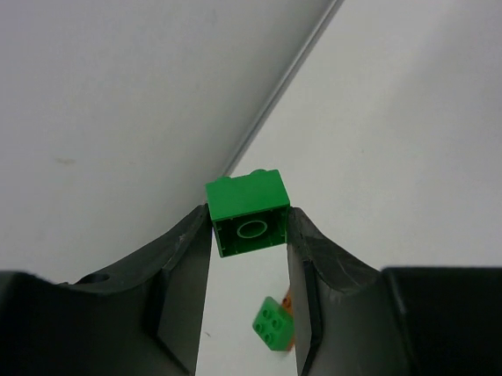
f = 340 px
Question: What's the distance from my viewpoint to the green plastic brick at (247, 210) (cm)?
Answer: about 12.9 cm

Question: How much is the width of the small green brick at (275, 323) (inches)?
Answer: about 1.6 in

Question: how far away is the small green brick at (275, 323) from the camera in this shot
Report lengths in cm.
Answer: about 33.1 cm

